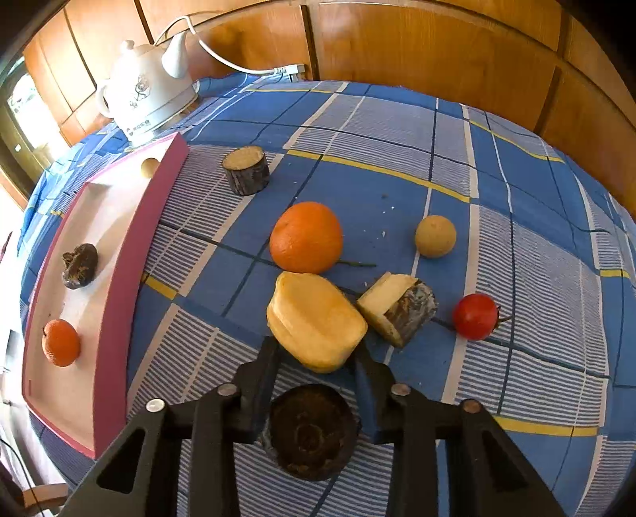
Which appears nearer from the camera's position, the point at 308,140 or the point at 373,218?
the point at 373,218

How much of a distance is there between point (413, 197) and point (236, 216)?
13.3cm

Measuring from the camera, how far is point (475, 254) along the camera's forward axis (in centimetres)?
13.8

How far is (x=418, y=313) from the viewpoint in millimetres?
102

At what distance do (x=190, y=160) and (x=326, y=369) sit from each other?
24.3cm

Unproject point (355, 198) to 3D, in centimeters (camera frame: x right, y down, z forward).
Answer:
(3.1, -5.8, 16.9)

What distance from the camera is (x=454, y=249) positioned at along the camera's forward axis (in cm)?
14.2

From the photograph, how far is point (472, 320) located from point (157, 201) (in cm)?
24.1

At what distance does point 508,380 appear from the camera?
9.9 cm

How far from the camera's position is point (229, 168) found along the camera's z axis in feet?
0.528

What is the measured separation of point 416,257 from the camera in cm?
14.3

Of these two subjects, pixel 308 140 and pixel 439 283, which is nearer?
pixel 439 283

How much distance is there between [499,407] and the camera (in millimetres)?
93

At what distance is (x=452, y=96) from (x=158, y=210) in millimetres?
416

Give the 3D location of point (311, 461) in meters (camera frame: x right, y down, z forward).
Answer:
(-0.001, 0.074, 0.078)

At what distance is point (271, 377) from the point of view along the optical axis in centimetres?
9.4

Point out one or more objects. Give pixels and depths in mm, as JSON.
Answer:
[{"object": "small tan ball", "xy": [149, 167], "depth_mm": 207}, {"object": "dark round disc-shaped fruit", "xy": [310, 432], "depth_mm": 86}, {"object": "pink-rimmed shallow white box", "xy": [131, 254], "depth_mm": 138}, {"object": "small tan ball-shaped fruit", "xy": [435, 236], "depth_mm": 130}, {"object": "small red tomato-like fruit", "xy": [476, 316], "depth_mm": 103}]

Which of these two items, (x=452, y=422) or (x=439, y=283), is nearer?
(x=452, y=422)
